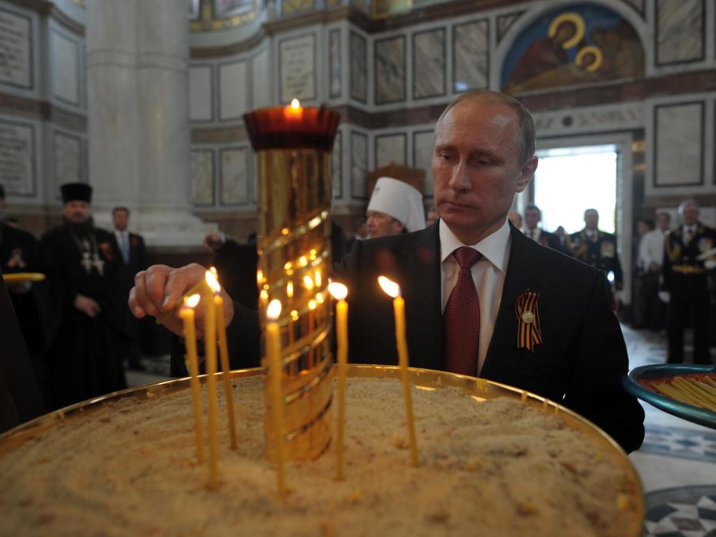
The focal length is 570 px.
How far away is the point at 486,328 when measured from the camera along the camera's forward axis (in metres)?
1.63

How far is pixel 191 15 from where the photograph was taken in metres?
14.4

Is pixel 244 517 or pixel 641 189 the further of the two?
pixel 641 189

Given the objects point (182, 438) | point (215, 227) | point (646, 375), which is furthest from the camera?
point (215, 227)

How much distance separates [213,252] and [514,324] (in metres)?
4.00

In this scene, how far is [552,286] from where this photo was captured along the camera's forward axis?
161 cm

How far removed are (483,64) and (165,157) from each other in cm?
677

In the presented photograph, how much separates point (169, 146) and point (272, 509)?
7.15m

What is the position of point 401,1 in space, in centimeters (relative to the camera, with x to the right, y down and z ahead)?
(89, -549, 1178)

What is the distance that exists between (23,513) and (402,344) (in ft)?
1.37

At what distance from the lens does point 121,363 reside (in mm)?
5433

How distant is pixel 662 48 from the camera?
31.9 ft

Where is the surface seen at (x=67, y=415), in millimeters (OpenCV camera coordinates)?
(-423, 215, 837)

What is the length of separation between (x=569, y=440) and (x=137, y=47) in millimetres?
7548

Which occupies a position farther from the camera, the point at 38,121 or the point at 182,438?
the point at 38,121

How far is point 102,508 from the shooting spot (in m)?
0.57

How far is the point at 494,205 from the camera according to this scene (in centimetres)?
161

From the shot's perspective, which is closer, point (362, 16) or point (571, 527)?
point (571, 527)

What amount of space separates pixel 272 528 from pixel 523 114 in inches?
56.7

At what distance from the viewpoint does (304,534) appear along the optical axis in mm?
511

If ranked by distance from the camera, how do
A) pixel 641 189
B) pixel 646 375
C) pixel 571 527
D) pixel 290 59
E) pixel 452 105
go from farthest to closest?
pixel 290 59
pixel 641 189
pixel 452 105
pixel 646 375
pixel 571 527

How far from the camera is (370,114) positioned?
1212cm

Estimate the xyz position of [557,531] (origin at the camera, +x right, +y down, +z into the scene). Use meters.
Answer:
(0.19, 0.24, 0.53)
